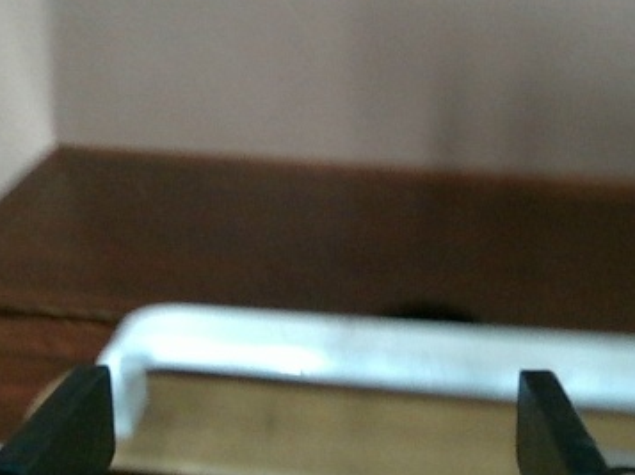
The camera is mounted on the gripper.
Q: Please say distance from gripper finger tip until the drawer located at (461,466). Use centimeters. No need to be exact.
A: 4
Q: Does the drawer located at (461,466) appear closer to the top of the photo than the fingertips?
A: no
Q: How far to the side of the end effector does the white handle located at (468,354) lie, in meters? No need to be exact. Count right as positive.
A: 0.04
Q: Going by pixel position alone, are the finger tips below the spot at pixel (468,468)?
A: no
